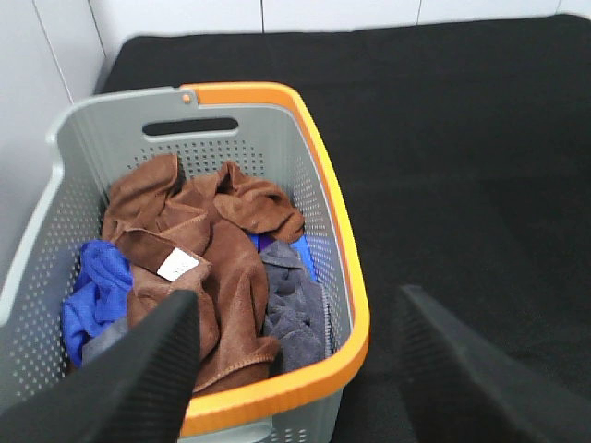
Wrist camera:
<question>Give the 3D distance separating the small white tag @ (177, 267) and the towel @ (213, 250).</question>
<answer>Estimated: 2.8 in.</answer>
<question>Tell me the depth offset from the grey cloth @ (301, 338) to the blue cloth @ (97, 281).</question>
<answer>Around 2.7 in deeper.</answer>
<question>Based on this photo, what's the distance between the grey cloth @ (301, 338) and point (300, 302)?</question>
<answer>The distance is about 2.2 in.</answer>
<question>Could you figure out which of the small white tag @ (177, 267) and the towel @ (213, 250) is farther away?</question>
<answer>Looks like the towel.</answer>
<question>Could you work out the distance between point (579, 146) and the blue cloth @ (97, 281)?</question>
<answer>Somewhere around 29.0 in.</answer>
